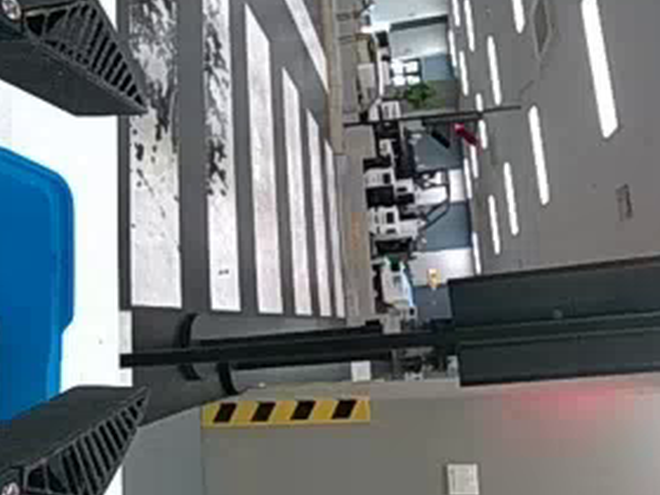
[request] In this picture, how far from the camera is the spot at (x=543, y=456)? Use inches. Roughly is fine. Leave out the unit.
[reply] 82
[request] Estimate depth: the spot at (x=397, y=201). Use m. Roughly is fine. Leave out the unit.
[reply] 8.37
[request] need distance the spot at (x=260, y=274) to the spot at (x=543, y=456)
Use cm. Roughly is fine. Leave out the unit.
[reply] 201
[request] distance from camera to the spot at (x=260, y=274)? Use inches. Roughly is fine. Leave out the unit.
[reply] 135
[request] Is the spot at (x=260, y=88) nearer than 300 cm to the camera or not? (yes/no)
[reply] no
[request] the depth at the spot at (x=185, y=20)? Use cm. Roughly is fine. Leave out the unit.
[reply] 264
